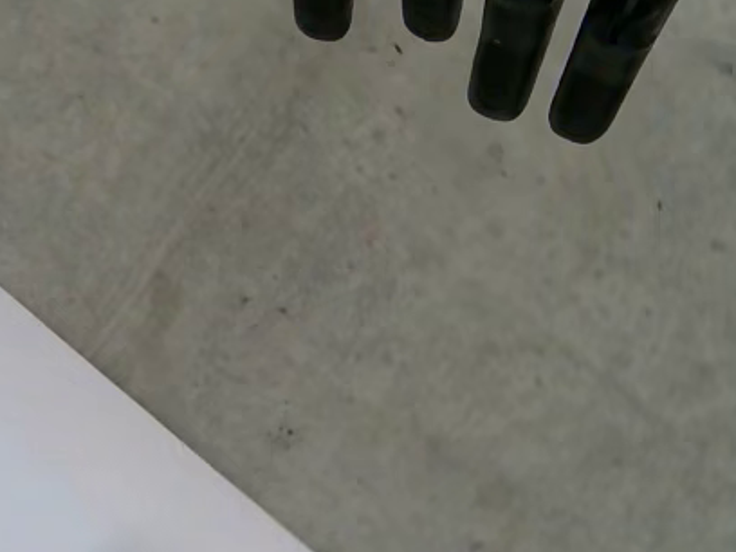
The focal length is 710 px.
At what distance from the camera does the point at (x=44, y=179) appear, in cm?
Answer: 69.4 centimeters.
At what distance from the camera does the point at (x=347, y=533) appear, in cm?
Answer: 67.1 centimeters.
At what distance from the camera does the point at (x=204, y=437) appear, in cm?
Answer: 68.5 centimeters.
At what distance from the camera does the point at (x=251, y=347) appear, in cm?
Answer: 67.5 centimeters.
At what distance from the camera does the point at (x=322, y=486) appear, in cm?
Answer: 67.2 centimeters.
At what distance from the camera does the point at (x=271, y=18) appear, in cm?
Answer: 65.7 centimeters.
